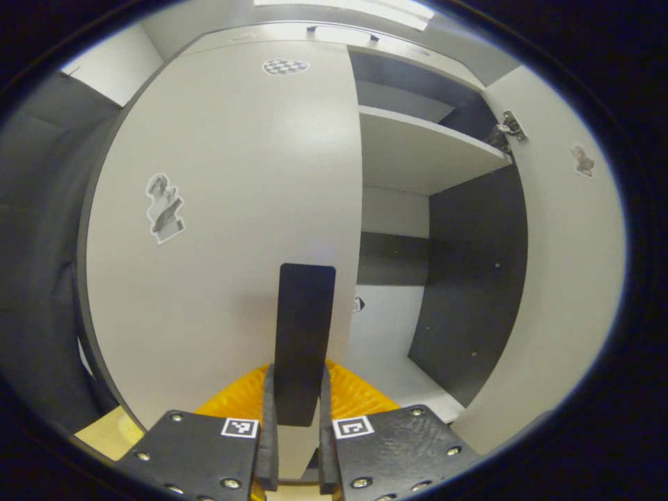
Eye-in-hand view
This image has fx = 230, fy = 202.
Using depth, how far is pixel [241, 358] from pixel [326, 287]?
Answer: about 0.108 m
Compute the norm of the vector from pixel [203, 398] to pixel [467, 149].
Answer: about 0.421 m
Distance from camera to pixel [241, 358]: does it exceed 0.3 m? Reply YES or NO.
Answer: NO
